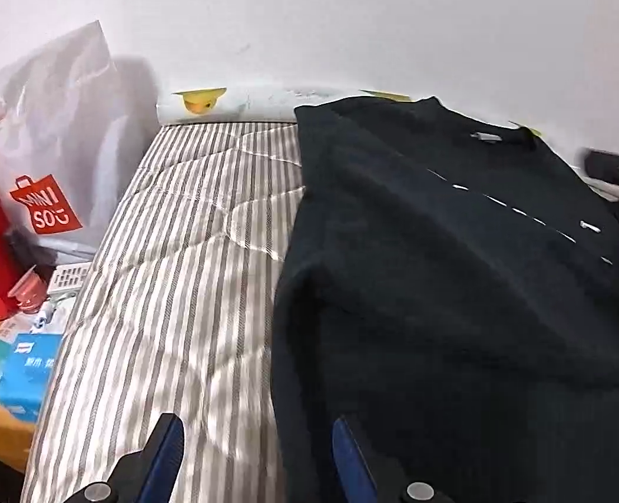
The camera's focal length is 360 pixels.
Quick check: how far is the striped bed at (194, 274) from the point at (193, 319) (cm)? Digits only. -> 3.9
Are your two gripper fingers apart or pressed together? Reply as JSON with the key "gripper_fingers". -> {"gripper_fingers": "apart"}
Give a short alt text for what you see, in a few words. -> Dark top lying on a striped mattress
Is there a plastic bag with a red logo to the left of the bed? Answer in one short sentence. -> Yes, a white plastic bag with a red logo is there.
